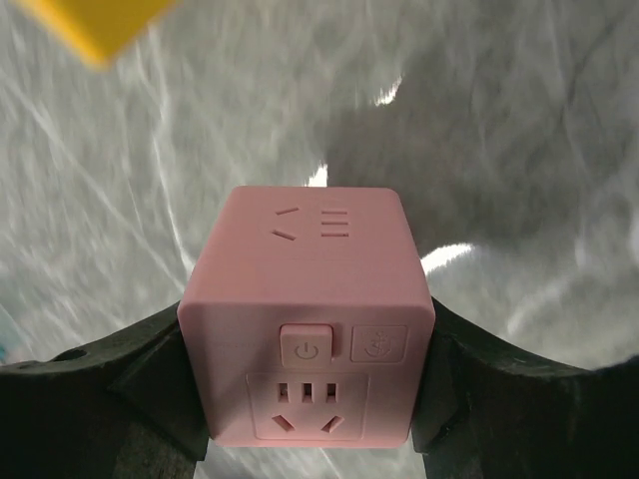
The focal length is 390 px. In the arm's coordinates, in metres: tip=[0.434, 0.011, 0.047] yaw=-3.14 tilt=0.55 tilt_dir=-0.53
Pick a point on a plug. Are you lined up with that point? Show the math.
Plug: at (307, 313)
Spot straight below the gripper: (349, 242)
Gap right in the image: about 0.025 m (as if seen from straight overhead; perspective puts the point's pixel left of the landing spot)
Gap up in the image: about 0.038 m (as if seen from straight overhead; perspective puts the point's pixel below the landing spot)
Image right, in the arm's axes = (cos(yaw), sin(yaw)) = (cos(-3.14), sin(-3.14)) = (-1.000, -0.002)
Image up, in the arm's axes = (-sin(yaw), cos(yaw)) = (0.002, -1.000)
Move = gap right * image right + gap up * image up = 0.025 * (-1.000, -0.002) + 0.038 * (0.002, -1.000) = (-0.025, -0.038) m
Goal = tip + move = (0.434, 0.011) + (-0.025, -0.038) = (0.409, -0.027) m
Distance to move = sqrt((-0.025)^2 + (-0.038)^2) = 0.045 m
Lined up (within 0.02 m)? 0.045 >= 0.02, so no
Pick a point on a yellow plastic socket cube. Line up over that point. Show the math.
Yellow plastic socket cube: at (96, 27)
Spot straight below the gripper: (349, 242)
Gap right in the image: about -0.065 m
Gap up in the image: about 0.085 m
Image right, in the arm's axes = (cos(yaw), sin(yaw)) = (cos(-3.14), sin(-3.14)) = (-1.000, -0.002)
Image up, in the arm's axes = (-sin(yaw), cos(yaw)) = (0.002, -1.000)
Move = gap right * image right + gap up * image up = -0.065 * (-1.000, -0.002) + 0.085 * (0.002, -1.000) = (0.065, -0.085) m
Goal = tip + move = (0.434, 0.011) + (0.065, -0.085) = (0.499, -0.074) m
Distance to move = sqrt(0.065^2 + (-0.085)^2) = 0.107 m
Lined up before moving (within 0.02 m)? 0.107 >= 0.02, so no
